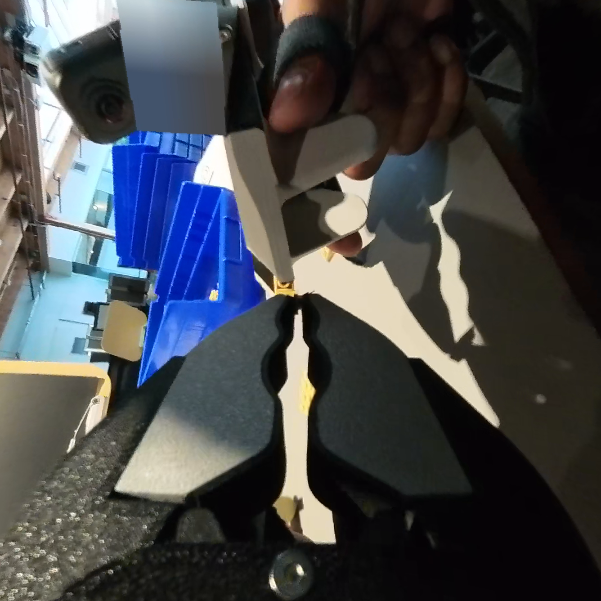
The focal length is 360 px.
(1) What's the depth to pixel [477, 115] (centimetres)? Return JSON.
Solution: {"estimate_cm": 19.1}
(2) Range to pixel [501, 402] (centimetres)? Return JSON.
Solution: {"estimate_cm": 14.2}
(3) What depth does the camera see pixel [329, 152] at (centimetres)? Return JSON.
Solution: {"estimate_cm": 14.2}
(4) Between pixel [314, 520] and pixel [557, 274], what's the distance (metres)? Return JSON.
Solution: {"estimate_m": 0.208}
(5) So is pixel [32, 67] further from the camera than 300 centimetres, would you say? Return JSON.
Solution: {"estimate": true}
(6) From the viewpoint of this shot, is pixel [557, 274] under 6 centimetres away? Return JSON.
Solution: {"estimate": false}
